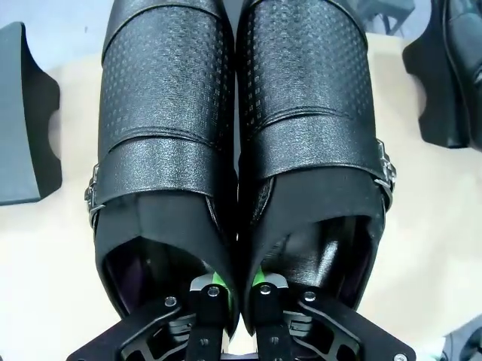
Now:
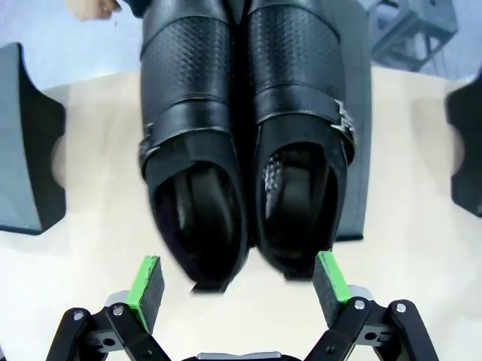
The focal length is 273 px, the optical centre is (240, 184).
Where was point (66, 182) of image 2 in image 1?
[62, 154]
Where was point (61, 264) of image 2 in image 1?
[59, 239]
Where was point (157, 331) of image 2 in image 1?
hidden
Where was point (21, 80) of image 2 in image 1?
[23, 57]
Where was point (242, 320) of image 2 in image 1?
hidden
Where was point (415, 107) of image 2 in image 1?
[376, 61]
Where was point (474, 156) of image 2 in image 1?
[435, 96]
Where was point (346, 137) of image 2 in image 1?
moved
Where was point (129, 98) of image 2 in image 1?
hidden
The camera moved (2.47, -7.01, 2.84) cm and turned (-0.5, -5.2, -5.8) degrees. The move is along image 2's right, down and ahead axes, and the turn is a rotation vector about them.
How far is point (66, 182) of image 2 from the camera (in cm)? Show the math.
Match in image 1: (62, 154)
Lens distortion: too large to triangulate
Depth ≈ 34.0 cm
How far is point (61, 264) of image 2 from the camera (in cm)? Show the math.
Match in image 1: (59, 239)
Lens distortion: too large to triangulate
Depth ≈ 34.7 cm
